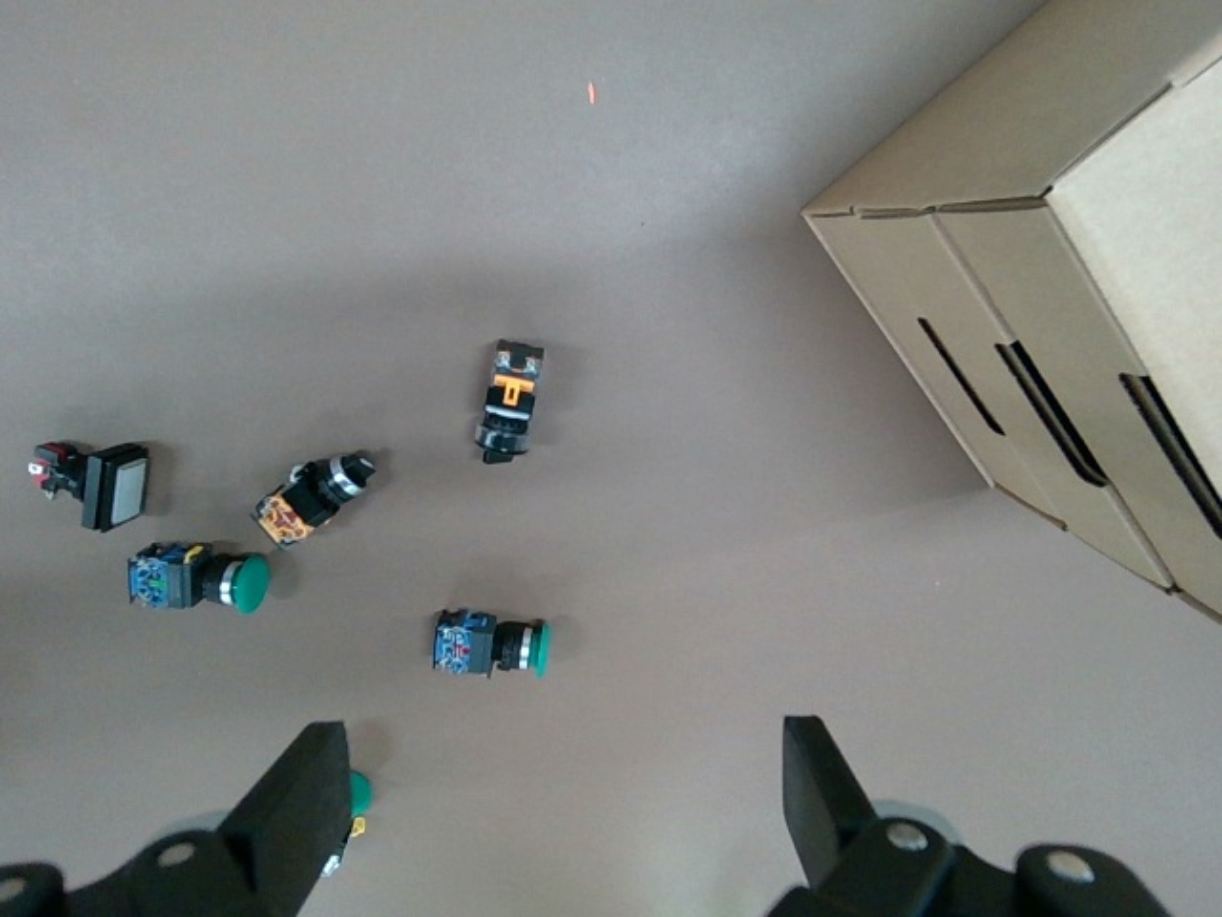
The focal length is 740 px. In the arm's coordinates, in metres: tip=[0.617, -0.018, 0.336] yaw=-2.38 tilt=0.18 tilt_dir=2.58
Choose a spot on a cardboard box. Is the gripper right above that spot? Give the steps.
Cardboard box: at (1068, 304)
Going straight down, the gripper lands at: (570, 405)
Gap right in the picture ≈ 0.178 m
Gap up in the picture ≈ 0.082 m
Picture right, in the arm's axes = (cos(yaw), sin(yaw)) = (cos(-2.38), sin(-2.38)) = (-0.724, -0.690)
Picture up, in the arm's axes = (-sin(yaw), cos(yaw)) = (0.690, -0.724)
Move = gap right · picture right + gap up · picture up = 0.178 · (-0.724, -0.690) + 0.082 · (0.690, -0.724) = (-0.072, -0.182) m
New position = tip + move = (0.617, -0.018) + (-0.072, -0.182) = (0.545, -0.200) m
Distance to move = √((-0.072)² + (-0.182)²) = 0.196 m
Lined up (within 0.02 m)? 0.196 ≥ 0.02, so no
